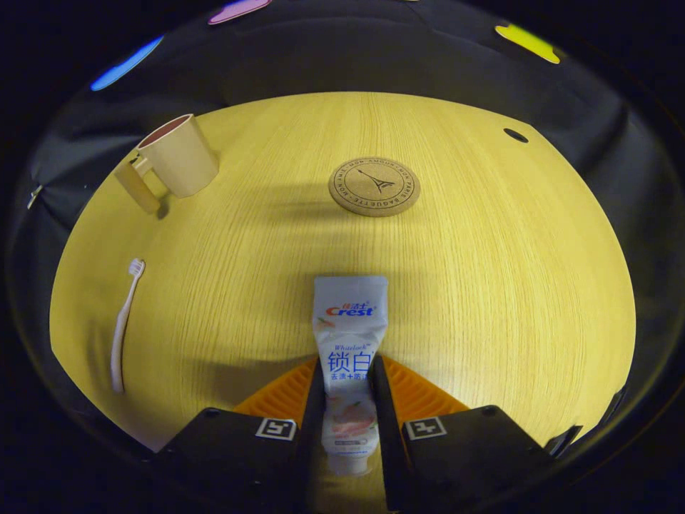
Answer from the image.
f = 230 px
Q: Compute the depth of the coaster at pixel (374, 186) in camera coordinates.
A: I'd say 22.3 cm.
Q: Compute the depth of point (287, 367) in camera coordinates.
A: I'd say 14.2 cm.
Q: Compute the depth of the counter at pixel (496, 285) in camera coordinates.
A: I'd say 16.7 cm.
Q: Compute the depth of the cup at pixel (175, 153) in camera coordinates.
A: I'd say 17.5 cm.
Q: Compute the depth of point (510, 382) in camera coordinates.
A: I'd say 12.3 cm.
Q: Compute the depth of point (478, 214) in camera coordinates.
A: I'd say 20.9 cm.
